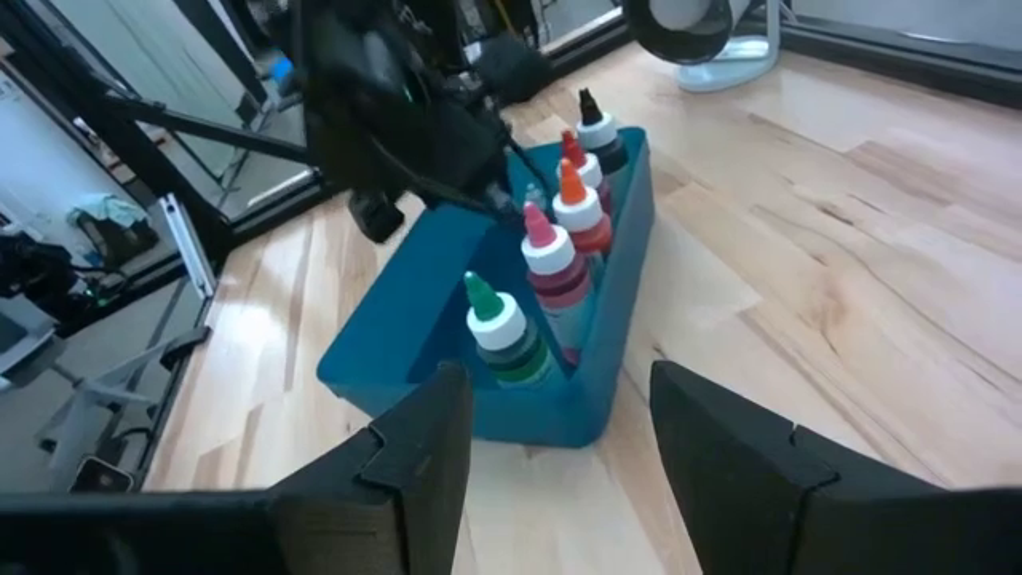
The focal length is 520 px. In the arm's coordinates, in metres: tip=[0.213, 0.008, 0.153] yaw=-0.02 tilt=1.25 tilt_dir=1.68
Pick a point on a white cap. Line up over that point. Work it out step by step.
White cap: pixel (548, 257)
Going straight down, the gripper lands: below the picture
Error right in the picture: about -0.020 m
Error up in the picture: about 0.145 m
Picture right, in the arm's axes = (cos(yaw), sin(yaw)) = (cos(-0.02), sin(-0.02)) = (1.000, -0.020)
Picture up, in the arm's axes = (-sin(yaw), cos(yaw)) = (0.020, 1.000)
Move = error right * picture right + error up * picture up = -0.020 * (1.000, -0.020) + 0.145 * (0.020, 1.000) = (-0.017, 0.145) m
Target = tip + move = (0.213, 0.008) + (-0.017, 0.145) = (0.196, 0.153) m
Distance to move = sqrt((-0.017)^2 + 0.145^2) = 0.146 m
Already lined up (within 0.02 m)? 0.146 >= 0.02, so no
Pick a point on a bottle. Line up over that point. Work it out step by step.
Bottle: pixel (513, 348)
Going straight down, the gripper lands: below the picture
Error right in the picture: about -0.048 m
Error up in the picture: about 0.109 m
Picture right, in the arm's axes = (cos(yaw), sin(yaw)) = (cos(-0.02), sin(-0.02)) = (1.000, -0.020)
Picture up, in the arm's axes = (-sin(yaw), cos(yaw)) = (0.020, 1.000)
Move = error right * picture right + error up * picture up = -0.048 * (1.000, -0.020) + 0.109 * (0.020, 1.000) = (-0.046, 0.110) m
Target = tip + move = (0.213, 0.008) + (-0.046, 0.110) = (0.167, 0.118) m
Distance to move = sqrt((-0.046)^2 + 0.110^2) = 0.119 m
Already lined up (within 0.02 m)? 0.119 >= 0.02, so no
